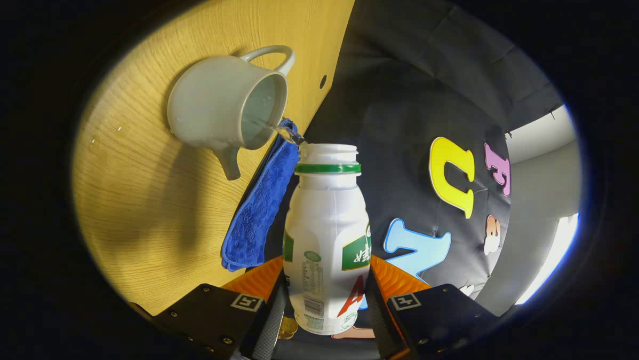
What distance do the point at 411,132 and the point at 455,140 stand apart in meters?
0.224

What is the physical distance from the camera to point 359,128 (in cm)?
52.5

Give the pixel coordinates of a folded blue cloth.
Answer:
(255,216)

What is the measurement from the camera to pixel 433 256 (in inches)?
16.26

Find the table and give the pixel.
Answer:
(142, 199)

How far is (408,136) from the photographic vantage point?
20.16 inches

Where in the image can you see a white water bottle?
[327,226]

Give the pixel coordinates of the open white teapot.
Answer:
(217,112)

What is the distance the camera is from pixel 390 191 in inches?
18.18

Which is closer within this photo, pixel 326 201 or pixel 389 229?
pixel 326 201

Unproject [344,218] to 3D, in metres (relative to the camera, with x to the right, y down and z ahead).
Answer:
(0.013, 0.022, 0.083)

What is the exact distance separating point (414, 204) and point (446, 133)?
0.357 meters

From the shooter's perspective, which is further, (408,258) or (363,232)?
(408,258)

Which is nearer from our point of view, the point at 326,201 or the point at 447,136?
the point at 326,201

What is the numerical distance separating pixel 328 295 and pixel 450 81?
83.3 centimetres

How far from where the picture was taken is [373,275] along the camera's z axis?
9.4cm

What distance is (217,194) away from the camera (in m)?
0.232

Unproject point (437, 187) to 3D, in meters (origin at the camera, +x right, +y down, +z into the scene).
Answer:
(0.390, 0.026, 0.467)

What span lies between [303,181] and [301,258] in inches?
1.93

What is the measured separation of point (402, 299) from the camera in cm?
5.7

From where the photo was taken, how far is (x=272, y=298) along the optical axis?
70mm
